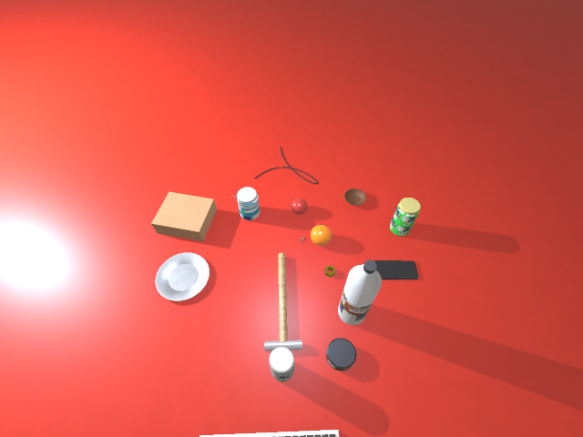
At what distance from the camera does the jar at (248, 203) appear?
~1.176 m.
Tell me the distance from the viewpoint to the plate at (182, 276).
~1.117 m.
Work out how far point (269, 333) is from the camera's viewpoint.
~1.006 m.
Camera-to-bowl at (355, 197) range?
~1.321 m.
Roughly how far is the bowl at (355, 197) from the plate at (182, 276) in the actual scene?
~0.720 m.
Estimate how far from the lens the hammer at (282, 312) is.
~1.019 m.
Tell me how far into the scene point (188, 289) sits, measured from the camera.
~1.089 m.
Determine the distance from the hammer at (282, 312) to the jar at (248, 203).
~0.402 m.
